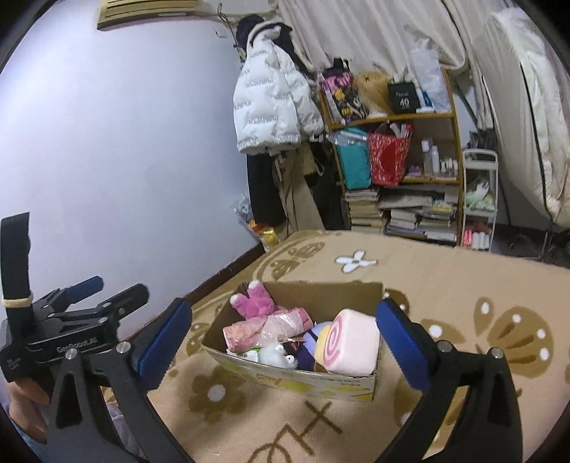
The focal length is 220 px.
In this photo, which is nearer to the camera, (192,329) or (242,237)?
(192,329)

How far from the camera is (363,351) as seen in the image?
0.682 ft

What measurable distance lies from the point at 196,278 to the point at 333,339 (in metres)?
1.231

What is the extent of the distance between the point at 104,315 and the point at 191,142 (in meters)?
1.268

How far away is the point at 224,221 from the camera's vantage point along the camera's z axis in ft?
4.488

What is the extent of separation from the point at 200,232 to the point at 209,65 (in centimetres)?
115.1

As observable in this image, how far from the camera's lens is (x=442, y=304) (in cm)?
32.3

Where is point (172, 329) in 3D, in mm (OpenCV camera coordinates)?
(-50, 41, 83)

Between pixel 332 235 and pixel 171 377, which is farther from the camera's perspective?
pixel 332 235

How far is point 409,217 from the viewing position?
1064 millimetres

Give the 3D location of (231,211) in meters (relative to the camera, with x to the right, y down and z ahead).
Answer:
(-0.342, -0.164, 1.390)

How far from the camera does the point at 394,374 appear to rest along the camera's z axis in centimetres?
25.1

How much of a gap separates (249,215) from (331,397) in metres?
1.183

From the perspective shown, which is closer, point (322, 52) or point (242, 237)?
point (322, 52)

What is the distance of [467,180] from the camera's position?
0.802m

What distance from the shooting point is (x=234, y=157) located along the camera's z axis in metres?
1.340

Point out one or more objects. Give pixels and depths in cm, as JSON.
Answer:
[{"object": "cardboard box", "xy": [321, 289], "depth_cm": 32.9}, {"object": "small white fluffy toy", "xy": [276, 353], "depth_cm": 28.2}, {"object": "pink plush", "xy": [255, 301], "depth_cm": 34.1}, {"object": "dark purple plush", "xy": [308, 347], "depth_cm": 30.5}, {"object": "pink swirl-roll cushion", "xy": [351, 342], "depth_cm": 21.3}]

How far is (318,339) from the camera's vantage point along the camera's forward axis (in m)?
0.276
